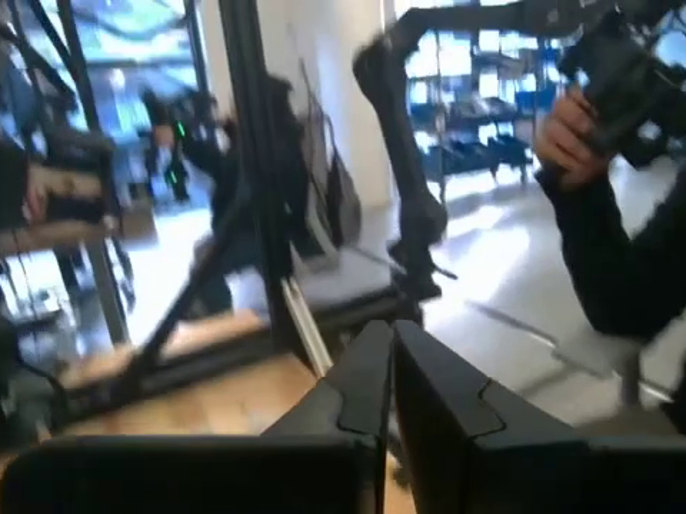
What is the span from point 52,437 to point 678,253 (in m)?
0.736

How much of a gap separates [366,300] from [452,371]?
68.7 cm

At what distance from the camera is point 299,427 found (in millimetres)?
59

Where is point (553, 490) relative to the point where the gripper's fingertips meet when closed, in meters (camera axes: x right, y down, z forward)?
(0.006, 0.000, -0.070)

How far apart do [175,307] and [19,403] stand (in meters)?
0.203

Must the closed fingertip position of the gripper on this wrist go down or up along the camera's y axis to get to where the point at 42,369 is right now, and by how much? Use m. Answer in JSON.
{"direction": "down", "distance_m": 0.121}

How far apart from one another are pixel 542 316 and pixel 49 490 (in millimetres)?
2588

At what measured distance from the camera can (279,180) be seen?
0.600 m

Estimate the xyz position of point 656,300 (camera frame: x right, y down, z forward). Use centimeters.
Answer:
(36.8, 5.1, 53.1)

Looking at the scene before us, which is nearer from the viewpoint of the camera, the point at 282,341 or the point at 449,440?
the point at 449,440

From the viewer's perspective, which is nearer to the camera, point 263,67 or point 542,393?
point 263,67

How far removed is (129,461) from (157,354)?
606 millimetres

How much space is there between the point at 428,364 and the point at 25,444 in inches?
23.58

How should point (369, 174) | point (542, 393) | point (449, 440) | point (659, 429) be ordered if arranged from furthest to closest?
point (369, 174) > point (542, 393) > point (659, 429) > point (449, 440)

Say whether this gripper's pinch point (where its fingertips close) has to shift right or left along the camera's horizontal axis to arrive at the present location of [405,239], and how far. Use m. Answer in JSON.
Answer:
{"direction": "right", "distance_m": 0.087}

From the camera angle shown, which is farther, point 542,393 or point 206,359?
point 542,393

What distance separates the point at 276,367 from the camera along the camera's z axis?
0.635 metres

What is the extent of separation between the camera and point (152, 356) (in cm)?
58.5

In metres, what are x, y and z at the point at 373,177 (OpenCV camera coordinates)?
(0.301, -0.772, 4.529)

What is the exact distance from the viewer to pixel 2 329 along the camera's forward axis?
498 millimetres

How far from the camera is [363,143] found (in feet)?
14.602

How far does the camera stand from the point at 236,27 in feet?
1.780

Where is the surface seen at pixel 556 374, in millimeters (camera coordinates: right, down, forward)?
(899, 496, 1917)

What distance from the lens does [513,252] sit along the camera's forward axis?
328.7 cm

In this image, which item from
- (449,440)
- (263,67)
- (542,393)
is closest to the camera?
(449,440)

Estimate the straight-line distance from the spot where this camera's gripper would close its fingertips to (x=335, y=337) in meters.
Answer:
0.598

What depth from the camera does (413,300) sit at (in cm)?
75.4
